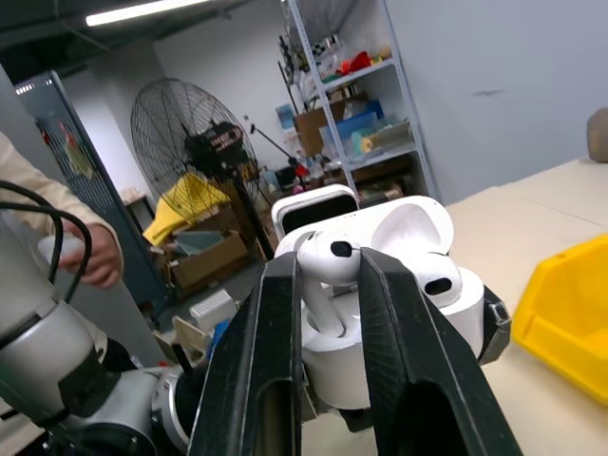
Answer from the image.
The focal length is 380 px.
Question: What's the depth of point (192,123) in this frame in m? Digits only.
Answer: 1.23

Question: Distance between point (570,421) and point (192,123) please
Measure in m. Digits only.
Answer: 1.21

Question: I need the actual distance from point (85,405) to point (184,134), not the on-screen one. Measure in m. Digits only.
Answer: 1.09

